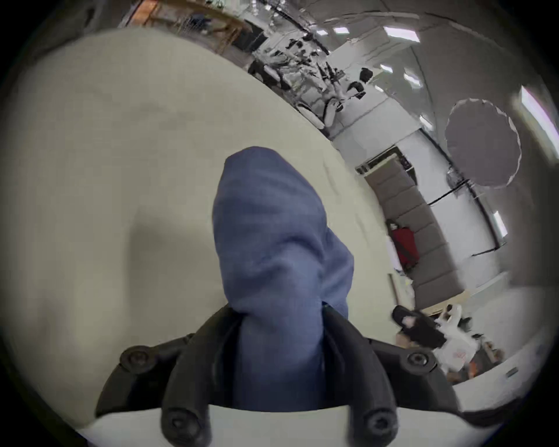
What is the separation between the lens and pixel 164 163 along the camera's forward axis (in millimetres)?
140

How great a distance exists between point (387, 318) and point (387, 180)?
3.611ft

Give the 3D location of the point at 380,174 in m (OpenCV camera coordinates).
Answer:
(0.835, -0.414, 1.176)

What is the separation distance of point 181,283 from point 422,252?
1181mm

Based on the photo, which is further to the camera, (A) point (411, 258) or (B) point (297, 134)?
(A) point (411, 258)

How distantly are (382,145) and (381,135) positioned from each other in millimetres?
221

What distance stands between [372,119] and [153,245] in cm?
364.2

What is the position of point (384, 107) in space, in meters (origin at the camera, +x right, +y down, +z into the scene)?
(2.036, -2.263, 2.261)

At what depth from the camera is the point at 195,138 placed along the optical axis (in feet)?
0.61

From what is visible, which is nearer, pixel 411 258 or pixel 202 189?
pixel 202 189

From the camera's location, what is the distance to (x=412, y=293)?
2.291 ft

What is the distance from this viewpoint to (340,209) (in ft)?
1.44

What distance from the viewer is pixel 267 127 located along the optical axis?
368 millimetres

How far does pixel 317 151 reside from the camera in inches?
23.37

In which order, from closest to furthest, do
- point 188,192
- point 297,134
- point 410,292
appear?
point 188,192 → point 297,134 → point 410,292

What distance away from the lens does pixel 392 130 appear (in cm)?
216.0

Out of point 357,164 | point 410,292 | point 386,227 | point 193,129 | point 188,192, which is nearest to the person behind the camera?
point 188,192

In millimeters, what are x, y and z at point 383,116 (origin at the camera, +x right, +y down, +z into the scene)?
(1959, -2036, 2290)

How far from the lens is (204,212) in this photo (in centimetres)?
15.4

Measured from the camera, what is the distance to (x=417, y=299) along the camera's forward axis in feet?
2.30

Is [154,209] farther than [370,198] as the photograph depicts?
No

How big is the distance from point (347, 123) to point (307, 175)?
11.316 feet

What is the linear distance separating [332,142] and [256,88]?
3.05 meters
